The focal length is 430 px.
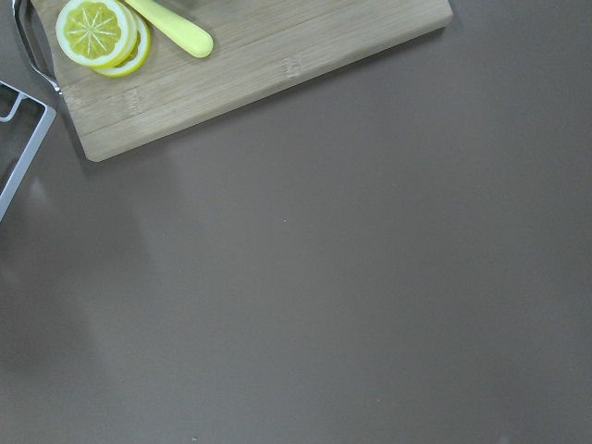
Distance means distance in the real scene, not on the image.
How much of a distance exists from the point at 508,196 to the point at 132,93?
330mm

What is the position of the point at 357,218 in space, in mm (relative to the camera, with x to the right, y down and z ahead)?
(53, -5, 371)

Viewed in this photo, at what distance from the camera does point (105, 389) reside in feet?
1.208

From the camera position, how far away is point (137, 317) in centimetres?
36.9

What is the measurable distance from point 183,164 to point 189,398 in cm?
20.1

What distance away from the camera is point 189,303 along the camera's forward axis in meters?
0.370

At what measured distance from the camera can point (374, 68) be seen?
14.70 inches

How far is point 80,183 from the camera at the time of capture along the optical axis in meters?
0.371

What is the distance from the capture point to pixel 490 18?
0.374 metres

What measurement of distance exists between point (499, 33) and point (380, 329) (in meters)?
0.278

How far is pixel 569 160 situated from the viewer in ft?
1.222

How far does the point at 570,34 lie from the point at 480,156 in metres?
0.135

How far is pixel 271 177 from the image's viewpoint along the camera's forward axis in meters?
0.371

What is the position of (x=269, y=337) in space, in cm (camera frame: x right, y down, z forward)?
(-2.3, 9.7, 36.9)

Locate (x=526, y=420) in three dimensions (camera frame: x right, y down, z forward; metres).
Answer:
(0.198, 0.169, 0.369)

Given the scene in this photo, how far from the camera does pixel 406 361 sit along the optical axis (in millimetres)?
369

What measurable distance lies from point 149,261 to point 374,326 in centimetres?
20.1

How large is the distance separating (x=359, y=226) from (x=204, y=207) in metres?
0.134
